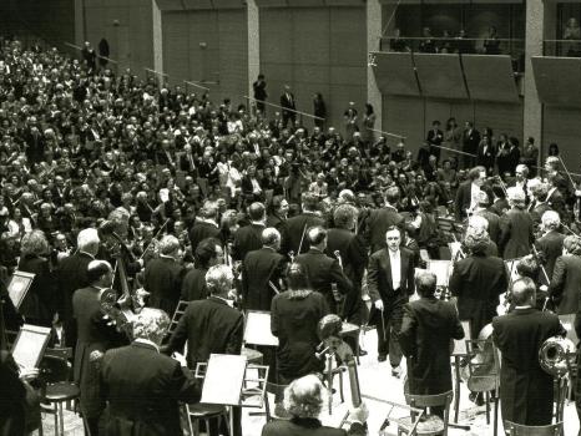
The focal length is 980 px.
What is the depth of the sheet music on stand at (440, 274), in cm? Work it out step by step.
Endpoints: (440, 259), (440, 286)
Real size ≈ 29.6 cm
Size in pixels = 286 - 259 = 27 px
Distance = focal length × real size / size in pixels = 980 × 29.6 / 27 = 1074.4 cm
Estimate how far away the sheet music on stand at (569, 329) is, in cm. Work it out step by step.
Endpoints: (570, 313), (575, 344)
Real size ≈ 27.8 cm
Size in pixels = √((575 - 570)² + (344 - 313)²) = 31 px
Distance = focal length × real size / size in pixels = 980 × 27.8 / 31 = 878.8 cm
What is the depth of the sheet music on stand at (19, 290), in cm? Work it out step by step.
Endpoints: (33, 273), (15, 308)
Real size ≈ 38.5 cm
Size in pixels = √((33 - 15)² + (308 - 273)²) = 39 px
Distance = focal length × real size / size in pixels = 980 × 38.5 / 39 = 967.4 cm
